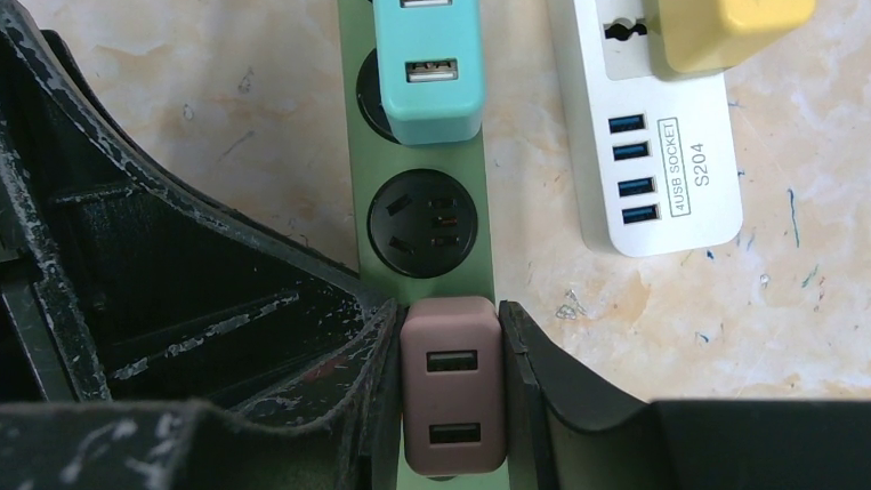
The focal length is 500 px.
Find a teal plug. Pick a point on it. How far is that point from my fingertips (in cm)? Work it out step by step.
Where the fingertips would meet: pixel (458, 310), depth ≈ 14.9 cm
Teal plug: pixel (427, 56), depth ≈ 11.7 cm
Forward = object depth - fingertip depth = 11.7 - 14.9 = -3.2 cm
Right of the fingertips ≈ -0.7 cm
Down from the fingertips ≈ -6.4 cm
Total distance = √(forward² + right² + down²) = √((-3.2)² + (-0.7)² + (-6.4)²) = 7.2 cm
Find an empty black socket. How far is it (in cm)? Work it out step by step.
Pixel: (425, 225)
Opposite edges: (367, 224), (477, 224)
Apparent span = 477 - 367 = 110 px
True span ≈ 3.7 cm
Distance = focal length × true span / apparent span = 500 × 3.7 / 110 = 16.8 cm
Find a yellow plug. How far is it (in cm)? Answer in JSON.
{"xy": [724, 3], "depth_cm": 12.3}
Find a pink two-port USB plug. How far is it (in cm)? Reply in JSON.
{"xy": [451, 399], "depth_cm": 12.1}
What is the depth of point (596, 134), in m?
0.166
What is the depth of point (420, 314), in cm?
12.6
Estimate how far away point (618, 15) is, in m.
0.166
